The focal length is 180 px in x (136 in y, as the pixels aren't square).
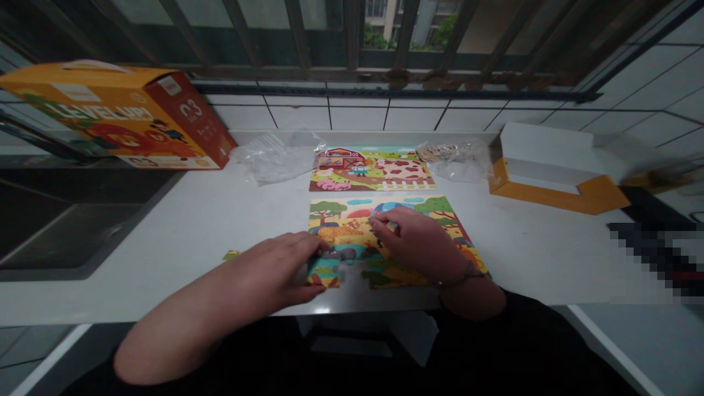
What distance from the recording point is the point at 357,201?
1.288 feet

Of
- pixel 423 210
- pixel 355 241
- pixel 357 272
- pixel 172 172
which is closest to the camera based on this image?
pixel 357 272

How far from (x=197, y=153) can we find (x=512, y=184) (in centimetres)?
69.3

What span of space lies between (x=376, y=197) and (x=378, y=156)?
197 mm

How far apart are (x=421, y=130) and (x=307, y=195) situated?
1.329ft

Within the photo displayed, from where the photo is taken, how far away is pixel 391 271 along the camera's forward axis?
289 mm

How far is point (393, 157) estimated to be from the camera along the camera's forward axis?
1.659 feet

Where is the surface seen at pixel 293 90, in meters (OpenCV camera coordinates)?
(-0.143, -0.322, 0.394)

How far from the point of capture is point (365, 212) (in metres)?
0.371

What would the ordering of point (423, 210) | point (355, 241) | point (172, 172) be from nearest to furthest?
point (355, 241)
point (423, 210)
point (172, 172)

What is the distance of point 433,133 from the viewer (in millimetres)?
511

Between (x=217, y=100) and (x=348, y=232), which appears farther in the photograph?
(x=217, y=100)

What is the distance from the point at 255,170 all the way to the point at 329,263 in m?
0.362

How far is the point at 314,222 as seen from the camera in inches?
13.93

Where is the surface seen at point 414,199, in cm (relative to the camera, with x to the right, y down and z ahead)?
(12.9, 0.1, 39.9)

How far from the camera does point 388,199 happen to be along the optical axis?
0.398 m

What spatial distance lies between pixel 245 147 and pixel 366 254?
39.7 cm

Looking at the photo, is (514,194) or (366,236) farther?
(514,194)

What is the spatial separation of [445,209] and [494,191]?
0.138 m

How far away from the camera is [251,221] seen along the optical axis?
1.157ft

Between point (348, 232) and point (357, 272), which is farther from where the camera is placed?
point (348, 232)

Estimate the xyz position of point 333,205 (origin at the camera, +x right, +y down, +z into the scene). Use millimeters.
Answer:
(-51, 19, 381)

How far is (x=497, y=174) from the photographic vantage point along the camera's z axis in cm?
41.5
